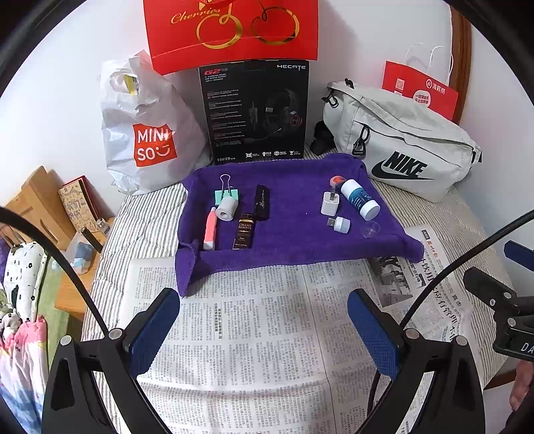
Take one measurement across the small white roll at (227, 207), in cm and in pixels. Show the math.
Real span ≈ 4.2 cm
Opposite edges: (221, 220), (233, 197)
Span in the image = √((233 − 221)² + (220 − 197)²) = 26 px
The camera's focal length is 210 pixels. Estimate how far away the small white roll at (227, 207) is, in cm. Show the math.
Distance from the camera = focal length × real span ÷ span in the image = 210 × 4.2 ÷ 26 = 33.9 cm
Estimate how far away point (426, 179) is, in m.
0.322
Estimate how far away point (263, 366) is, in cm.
19.6
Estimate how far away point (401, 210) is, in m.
0.344
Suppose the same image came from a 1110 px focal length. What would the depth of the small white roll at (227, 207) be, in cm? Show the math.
Distance from the camera = focal length × real span ÷ span in the image = 1110 × 4.2 ÷ 26 = 179.3 cm
